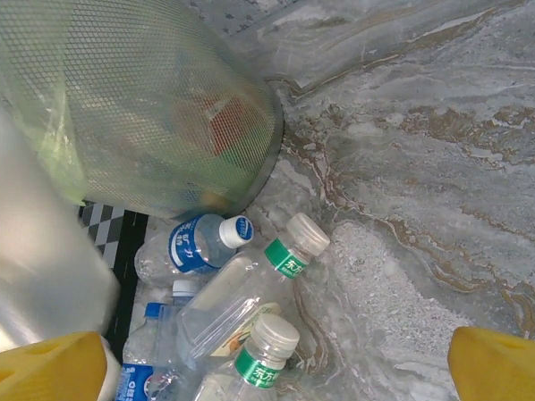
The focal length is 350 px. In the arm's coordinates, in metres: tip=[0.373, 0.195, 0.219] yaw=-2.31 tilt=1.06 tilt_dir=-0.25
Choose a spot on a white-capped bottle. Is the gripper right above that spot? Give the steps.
White-capped bottle: at (235, 397)
Going straight down, the gripper lands at: (469, 360)
Offset right in the image: about -0.169 m
Offset up in the image: about -0.022 m
Image right, in the arm's axes = (cos(yaw), sin(yaw)) = (cos(-2.31), sin(-2.31)) = (-0.674, -0.739)
Image up, in the arm's axes = (-sin(yaw), cos(yaw)) = (0.739, -0.674)
Move = offset right * image right + offset up * image up = -0.169 * (-0.674, -0.739) + (-0.022) * (0.739, -0.674) = (0.098, 0.140) m
Target = tip + move = (0.373, 0.195) + (0.098, 0.140) = (0.471, 0.335) m
Length of the move = sqrt(0.098^2 + 0.140^2) = 0.171 m
Lined up (within 0.02 m)? 0.171 >= 0.02, so no
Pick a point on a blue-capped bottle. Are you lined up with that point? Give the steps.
Blue-capped bottle: at (199, 245)
Going straight down, the gripper lands at: (469, 360)
Offset right in the image: about -0.212 m
Offset up in the image: about 0.118 m
Image right, in the arm's axes = (cos(yaw), sin(yaw)) = (cos(-2.31), sin(-2.31)) = (-0.674, -0.739)
Image up, in the arm's axes = (-sin(yaw), cos(yaw)) = (0.739, -0.674)
Move = offset right * image right + offset up * image up = -0.212 * (-0.674, -0.739) + 0.118 * (0.739, -0.674) = (0.230, 0.077) m
Target = tip + move = (0.373, 0.195) + (0.230, 0.077) = (0.603, 0.272) m
Length of the move = sqrt(0.230^2 + 0.077^2) = 0.243 m
Lined up (within 0.02 m)? 0.243 >= 0.02, so no
